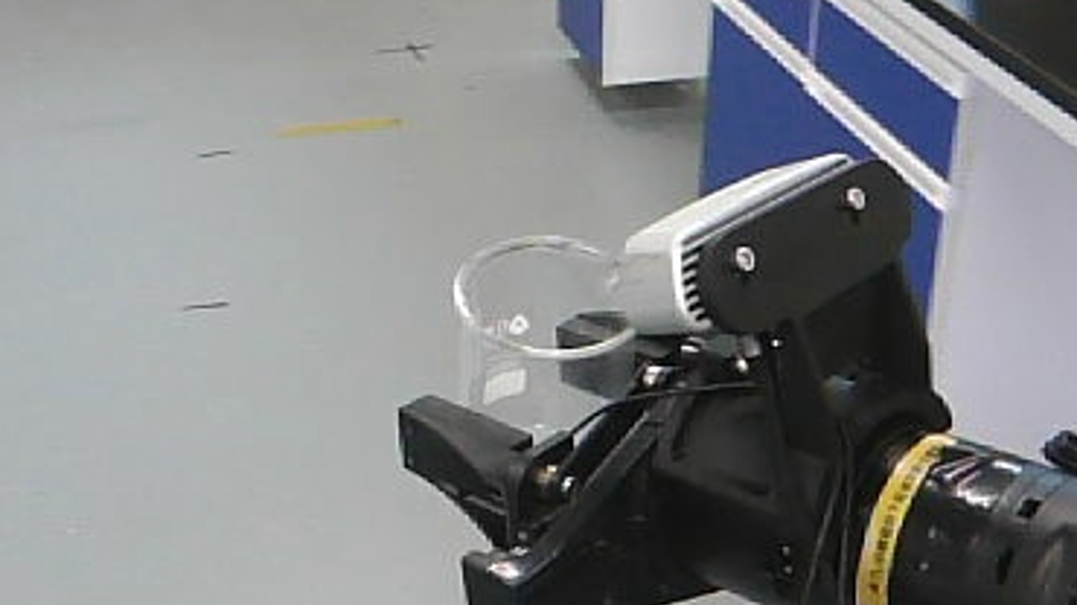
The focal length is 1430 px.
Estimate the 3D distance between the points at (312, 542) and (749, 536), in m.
1.671
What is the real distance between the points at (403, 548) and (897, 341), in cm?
165.9
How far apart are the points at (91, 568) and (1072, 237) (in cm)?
137.1
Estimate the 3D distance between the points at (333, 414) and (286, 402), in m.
0.074
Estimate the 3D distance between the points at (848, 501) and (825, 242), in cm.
6.1
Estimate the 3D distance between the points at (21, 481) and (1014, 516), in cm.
196.6
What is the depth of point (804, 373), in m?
0.332
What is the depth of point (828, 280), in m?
0.340
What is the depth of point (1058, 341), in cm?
186.6
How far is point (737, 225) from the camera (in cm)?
32.9
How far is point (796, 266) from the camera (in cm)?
33.3
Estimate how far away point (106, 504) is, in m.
2.010
